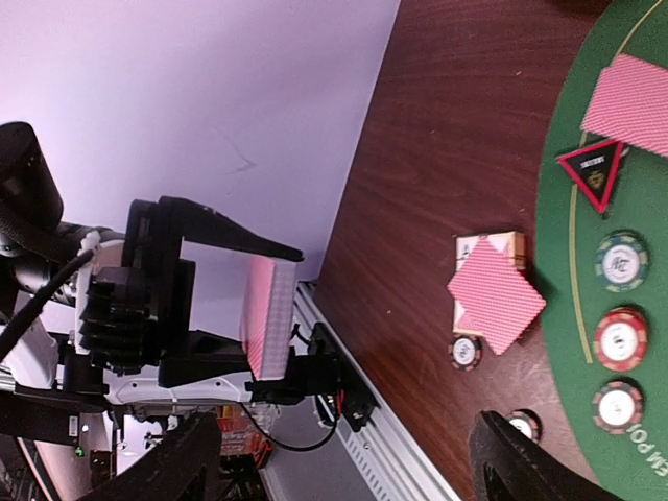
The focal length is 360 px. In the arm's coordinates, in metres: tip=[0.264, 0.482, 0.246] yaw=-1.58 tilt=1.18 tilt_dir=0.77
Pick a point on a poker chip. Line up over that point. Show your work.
Poker chip: pixel (618, 401)
Where the gripper would land: (603, 366)
Gap right in the picture ≈ 0.009 m
Gap up in the picture ≈ -0.028 m
Picture right, in the arm's axes = (cos(yaw), sin(yaw)) = (cos(-1.58), sin(-1.58)) = (-0.009, -1.000)
Picture up, in the arm's axes = (-sin(yaw), cos(yaw)) = (1.000, -0.009)
Move = gap right × picture right + gap up × picture up = 0.009 × (-0.009, -1.000) + (-0.028) × (1.000, -0.009) = (-0.028, -0.009) m
Target = tip + move = (0.264, 0.482) + (-0.028, -0.009) = (0.236, 0.473) m
Distance to move = √((-0.028)² + (-0.009)²) = 0.029 m
Lined up already (within 0.02 m)? 0.029 ≥ 0.02, so no
